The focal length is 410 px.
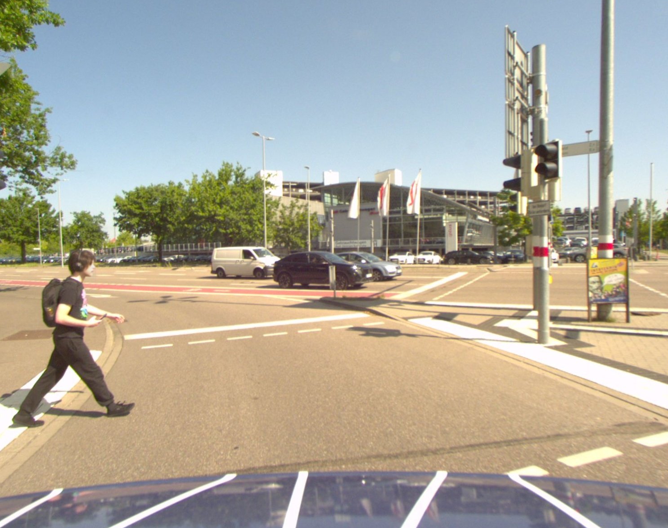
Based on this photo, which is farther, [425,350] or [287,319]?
[287,319]

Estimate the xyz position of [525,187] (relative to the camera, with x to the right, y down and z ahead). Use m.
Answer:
(2.92, -1.19, 6.61)

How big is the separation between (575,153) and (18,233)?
88.2 metres

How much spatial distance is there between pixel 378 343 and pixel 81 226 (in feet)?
229

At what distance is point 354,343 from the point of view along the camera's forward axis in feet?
26.0

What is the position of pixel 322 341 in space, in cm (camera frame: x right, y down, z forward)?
(-27, 151, 795)

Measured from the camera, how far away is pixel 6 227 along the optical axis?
6878 cm

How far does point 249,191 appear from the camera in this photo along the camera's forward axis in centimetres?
5171

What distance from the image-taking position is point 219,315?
11.9m

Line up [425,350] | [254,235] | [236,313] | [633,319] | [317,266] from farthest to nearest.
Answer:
[254,235] > [317,266] > [236,313] > [633,319] > [425,350]

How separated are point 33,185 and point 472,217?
5395 cm

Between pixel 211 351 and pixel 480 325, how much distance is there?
5817 mm

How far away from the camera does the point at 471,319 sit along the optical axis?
10110mm

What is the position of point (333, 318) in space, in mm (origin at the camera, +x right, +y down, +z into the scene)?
(-68, 1455, 10821)

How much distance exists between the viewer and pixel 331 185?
63576 millimetres

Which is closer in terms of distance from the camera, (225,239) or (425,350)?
(425,350)

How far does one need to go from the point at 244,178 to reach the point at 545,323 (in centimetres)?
4957

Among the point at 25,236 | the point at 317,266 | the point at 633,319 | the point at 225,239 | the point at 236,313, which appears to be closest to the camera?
the point at 633,319

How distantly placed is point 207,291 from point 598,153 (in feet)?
52.3

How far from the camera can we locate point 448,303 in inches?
519

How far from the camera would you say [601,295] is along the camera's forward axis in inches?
327

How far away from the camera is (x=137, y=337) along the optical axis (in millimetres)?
8980

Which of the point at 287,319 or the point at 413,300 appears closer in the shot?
the point at 287,319
